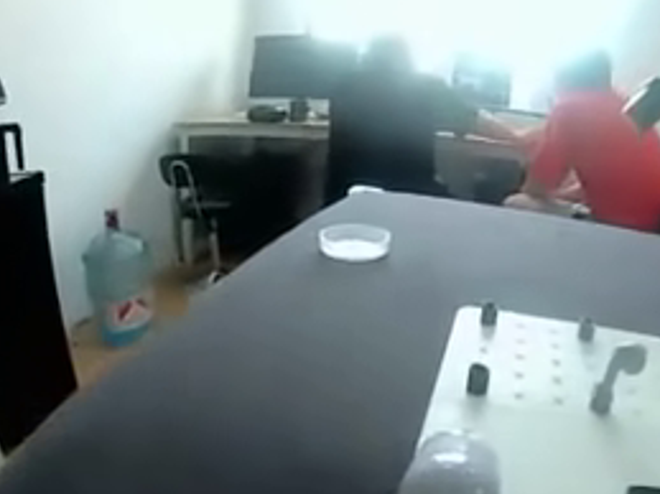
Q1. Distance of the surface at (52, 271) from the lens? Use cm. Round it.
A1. 143 cm

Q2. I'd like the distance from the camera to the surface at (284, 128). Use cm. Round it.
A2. 228 cm

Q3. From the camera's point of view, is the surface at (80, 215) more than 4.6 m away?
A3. no

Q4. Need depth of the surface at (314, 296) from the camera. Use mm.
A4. 369 mm

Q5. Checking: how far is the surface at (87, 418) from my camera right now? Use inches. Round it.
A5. 9 in

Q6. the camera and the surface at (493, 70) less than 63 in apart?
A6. no

